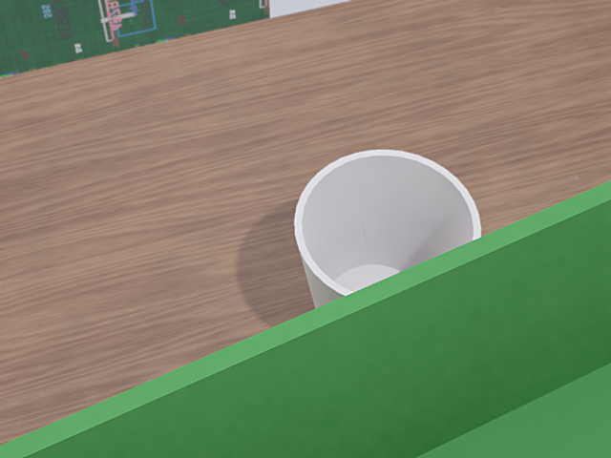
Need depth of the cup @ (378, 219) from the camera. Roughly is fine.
~50 cm.
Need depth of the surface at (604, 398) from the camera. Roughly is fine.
~49 cm.
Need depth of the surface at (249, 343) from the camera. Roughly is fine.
~31 cm.
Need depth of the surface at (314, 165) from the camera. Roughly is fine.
~56 cm.
